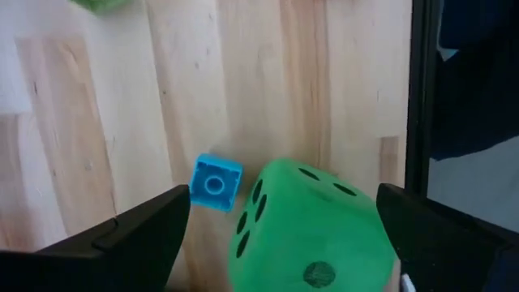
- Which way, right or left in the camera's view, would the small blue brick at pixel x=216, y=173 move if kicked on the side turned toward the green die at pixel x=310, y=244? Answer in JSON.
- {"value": "left"}
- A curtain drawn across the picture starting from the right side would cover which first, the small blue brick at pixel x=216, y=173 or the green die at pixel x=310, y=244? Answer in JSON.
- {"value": "the green die"}
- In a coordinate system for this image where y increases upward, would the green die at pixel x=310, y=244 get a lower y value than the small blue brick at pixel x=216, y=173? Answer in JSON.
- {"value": "yes"}
